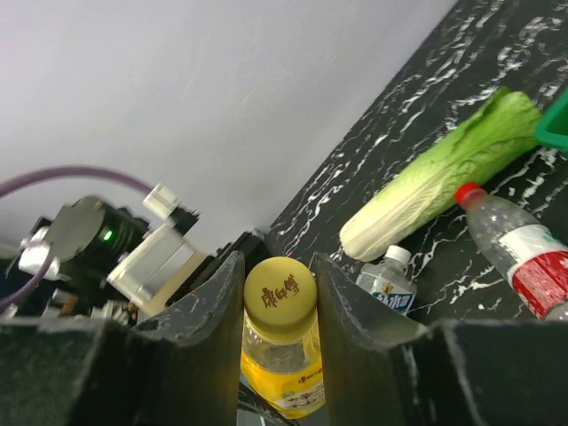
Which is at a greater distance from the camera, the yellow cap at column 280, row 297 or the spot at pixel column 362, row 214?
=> the spot at pixel column 362, row 214
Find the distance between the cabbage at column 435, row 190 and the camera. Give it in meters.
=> 0.44 m
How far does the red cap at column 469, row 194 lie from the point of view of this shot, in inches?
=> 16 in
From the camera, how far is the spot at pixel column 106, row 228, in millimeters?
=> 257 mm
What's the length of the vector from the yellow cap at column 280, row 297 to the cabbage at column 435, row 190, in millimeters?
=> 372 mm
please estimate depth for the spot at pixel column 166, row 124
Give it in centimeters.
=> 70 cm
